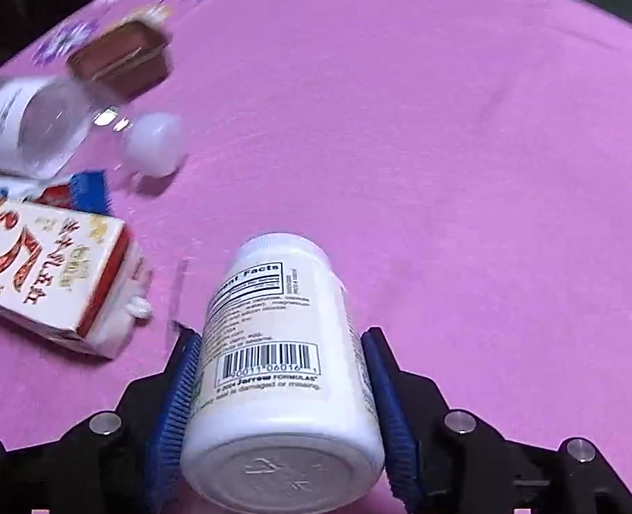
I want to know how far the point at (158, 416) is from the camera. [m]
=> Close to 0.075 metres.
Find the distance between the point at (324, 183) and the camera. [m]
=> Its depth is about 0.196 metres.
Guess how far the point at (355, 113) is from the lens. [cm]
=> The camera is 21.8 centimetres from the point at (355, 113).
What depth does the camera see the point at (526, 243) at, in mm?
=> Approximately 171 millimetres.
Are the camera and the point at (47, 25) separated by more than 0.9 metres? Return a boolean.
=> true
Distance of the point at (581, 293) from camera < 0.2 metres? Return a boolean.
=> true
